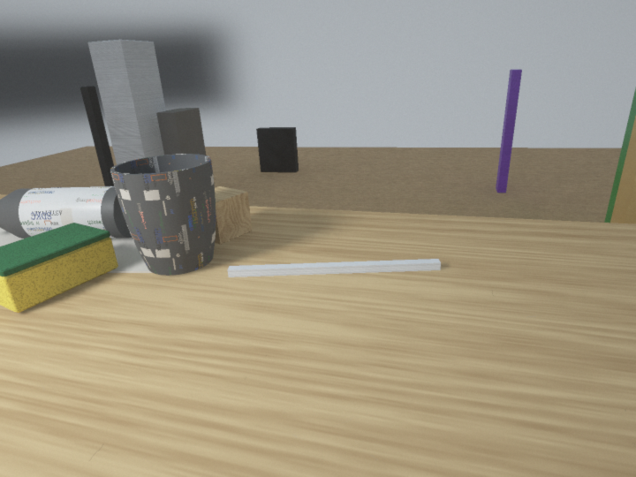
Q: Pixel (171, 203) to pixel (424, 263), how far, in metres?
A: 0.237
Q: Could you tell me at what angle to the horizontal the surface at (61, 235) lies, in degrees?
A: 0
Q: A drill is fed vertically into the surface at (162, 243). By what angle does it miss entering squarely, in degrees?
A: 81
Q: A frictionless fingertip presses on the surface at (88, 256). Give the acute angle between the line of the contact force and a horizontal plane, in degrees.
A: 0
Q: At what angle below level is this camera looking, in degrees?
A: 22
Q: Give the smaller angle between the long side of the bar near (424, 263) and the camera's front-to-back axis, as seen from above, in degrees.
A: 88
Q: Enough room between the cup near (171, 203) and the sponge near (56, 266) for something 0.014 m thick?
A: Yes
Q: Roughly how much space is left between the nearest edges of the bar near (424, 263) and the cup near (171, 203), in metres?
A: 0.029
